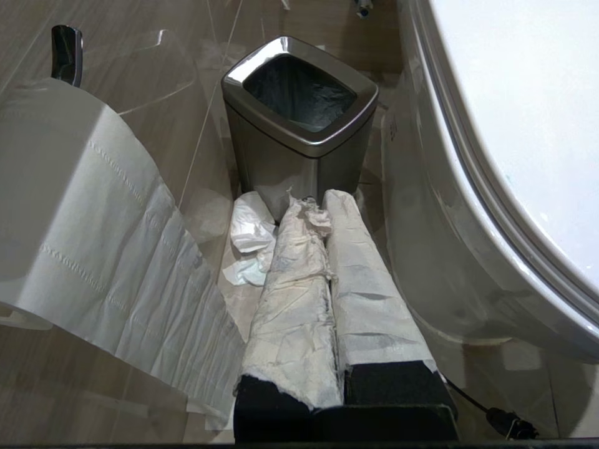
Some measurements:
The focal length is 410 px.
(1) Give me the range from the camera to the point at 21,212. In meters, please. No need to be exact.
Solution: 0.15 meters.
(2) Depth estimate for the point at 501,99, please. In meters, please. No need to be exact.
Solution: 0.41 meters.
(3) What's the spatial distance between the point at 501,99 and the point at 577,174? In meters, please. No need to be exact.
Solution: 0.10 meters.
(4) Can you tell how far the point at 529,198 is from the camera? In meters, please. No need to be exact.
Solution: 0.35 meters.
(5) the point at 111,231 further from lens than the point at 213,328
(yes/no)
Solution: No.
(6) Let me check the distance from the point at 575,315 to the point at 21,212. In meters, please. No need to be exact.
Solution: 0.39 meters.
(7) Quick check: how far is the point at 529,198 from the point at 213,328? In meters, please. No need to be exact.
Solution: 0.30 meters.
